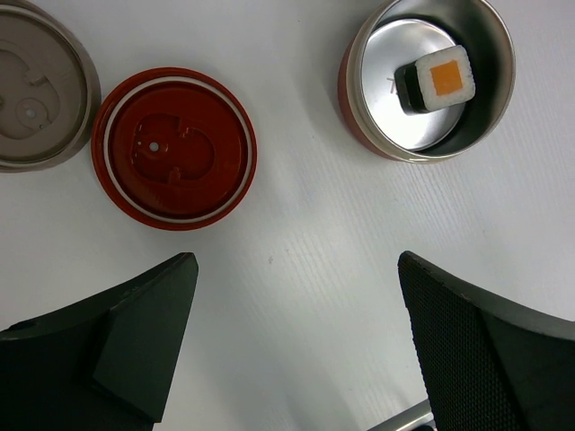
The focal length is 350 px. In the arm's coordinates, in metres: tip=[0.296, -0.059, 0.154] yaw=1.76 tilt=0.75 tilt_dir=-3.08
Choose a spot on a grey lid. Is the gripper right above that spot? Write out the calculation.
Grey lid: at (48, 76)
Where the gripper would land: (277, 218)
Offset right in the image: about -0.162 m
Offset up in the image: about 0.107 m
Image right, in the arm's axes = (cos(yaw), sin(yaw)) = (cos(1.76), sin(1.76)) = (-0.188, 0.982)
Image up, in the arm's axes = (-sin(yaw), cos(yaw)) = (-0.982, -0.188)
Move = offset right * image right + offset up * image up = -0.162 * (-0.188, 0.982) + 0.107 * (-0.982, -0.188) = (-0.075, -0.179) m
Goal = tip + move = (0.296, -0.059) + (-0.075, -0.179) = (0.221, -0.238) m
Length of the move = sqrt((-0.075)^2 + (-0.179)^2) = 0.194 m
Lined up (within 0.02 m)? 0.194 >= 0.02, so no
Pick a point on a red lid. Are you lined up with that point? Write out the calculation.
Red lid: at (174, 152)
Where the gripper would land: (277, 218)
Offset right in the image: about -0.078 m
Offset up in the image: about 0.055 m
Image right, in the arm's axes = (cos(yaw), sin(yaw)) = (cos(1.76), sin(1.76)) = (-0.188, 0.982)
Image up, in the arm's axes = (-sin(yaw), cos(yaw)) = (-0.982, -0.188)
Move = offset right * image right + offset up * image up = -0.078 * (-0.188, 0.982) + 0.055 * (-0.982, -0.188) = (-0.039, -0.087) m
Goal = tip + move = (0.296, -0.059) + (-0.039, -0.087) = (0.257, -0.146) m
Length of the move = sqrt((-0.039)^2 + (-0.087)^2) = 0.095 m
Lined up (within 0.02 m)? 0.095 >= 0.02, so no
